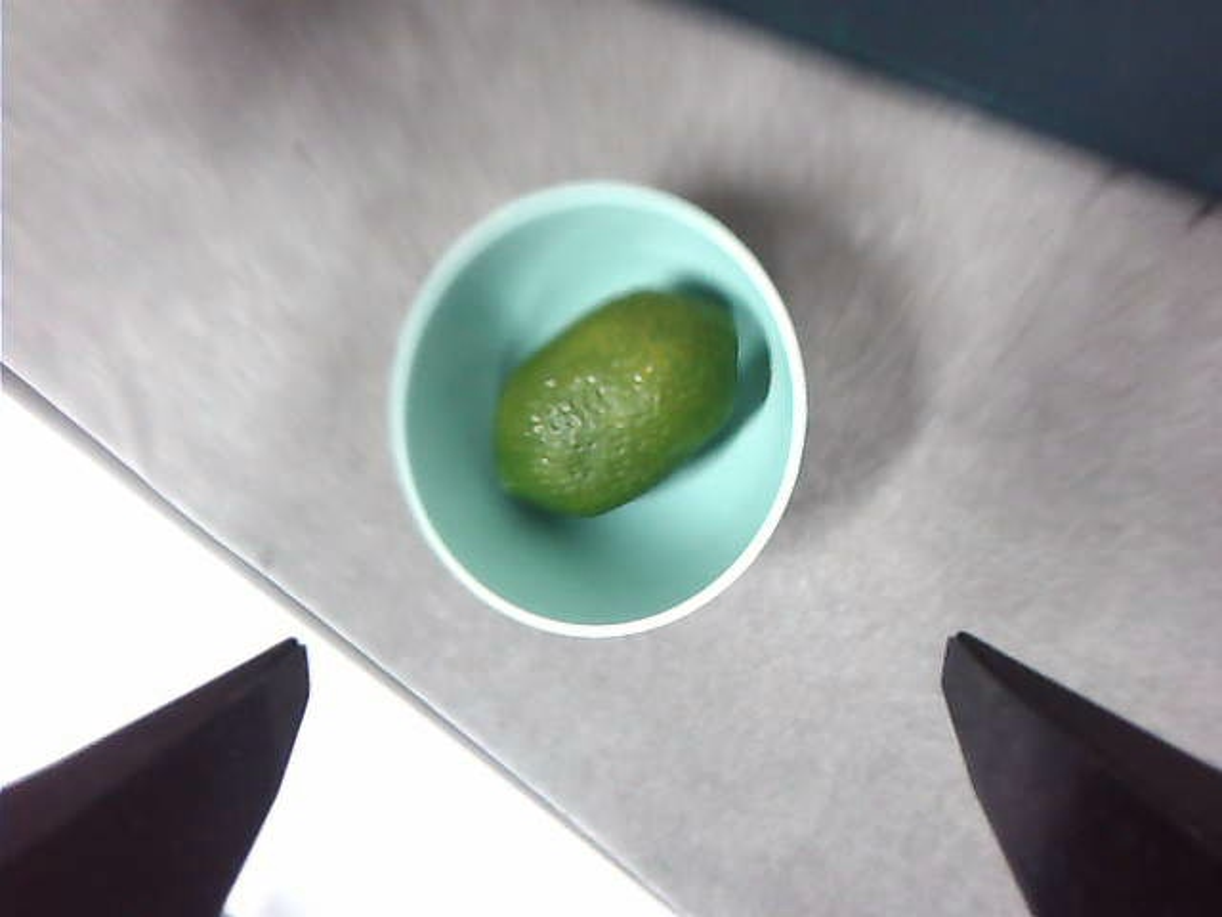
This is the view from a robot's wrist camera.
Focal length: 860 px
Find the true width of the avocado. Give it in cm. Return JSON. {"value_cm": 5}
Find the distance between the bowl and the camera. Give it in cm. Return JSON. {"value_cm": 26}
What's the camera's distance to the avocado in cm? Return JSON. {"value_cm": 24}
